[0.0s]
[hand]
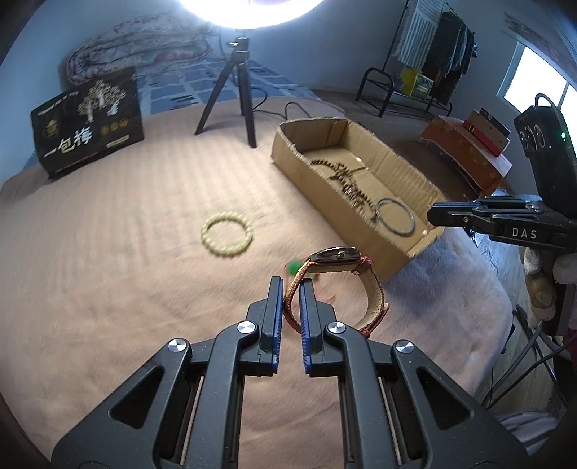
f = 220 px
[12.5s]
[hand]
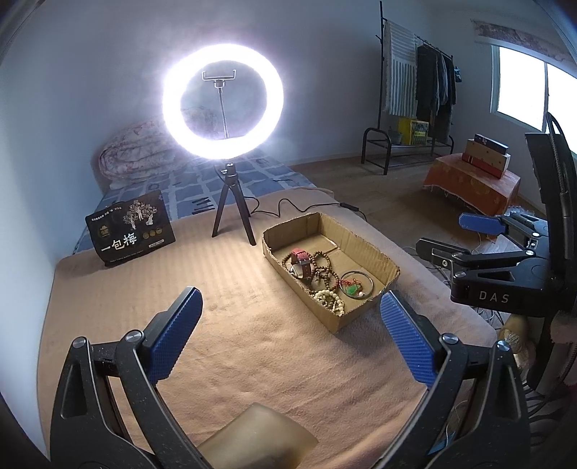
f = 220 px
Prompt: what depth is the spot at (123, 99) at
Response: Looks like 38.0 inches.

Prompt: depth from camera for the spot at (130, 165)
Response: Approximately 36.5 inches.

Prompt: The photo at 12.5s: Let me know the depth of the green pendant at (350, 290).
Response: It's 16.0 inches away.

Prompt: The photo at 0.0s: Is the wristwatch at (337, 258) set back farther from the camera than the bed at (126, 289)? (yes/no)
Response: no

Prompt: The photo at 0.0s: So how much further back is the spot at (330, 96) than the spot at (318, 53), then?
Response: Around 9.8 inches deeper.

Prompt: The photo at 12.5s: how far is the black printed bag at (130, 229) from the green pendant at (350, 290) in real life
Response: Just about 21.6 inches.

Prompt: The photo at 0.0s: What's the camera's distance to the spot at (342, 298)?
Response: It's roughly 8.9 inches from the lens.

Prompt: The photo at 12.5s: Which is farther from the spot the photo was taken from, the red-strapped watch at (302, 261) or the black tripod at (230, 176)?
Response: That would be the black tripod.

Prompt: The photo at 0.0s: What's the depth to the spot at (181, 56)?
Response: The spot at (181, 56) sits about 27.7 inches away.

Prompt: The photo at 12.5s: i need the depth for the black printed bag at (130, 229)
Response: It's roughly 18.5 inches from the lens.

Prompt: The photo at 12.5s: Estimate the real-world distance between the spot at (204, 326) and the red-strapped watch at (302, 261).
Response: My estimate is 8.6 inches.

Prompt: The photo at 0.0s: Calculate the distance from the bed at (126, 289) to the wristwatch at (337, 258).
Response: The distance is about 8.4 inches.

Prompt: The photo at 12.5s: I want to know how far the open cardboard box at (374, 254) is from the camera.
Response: The camera is 16.9 inches from the open cardboard box at (374, 254).

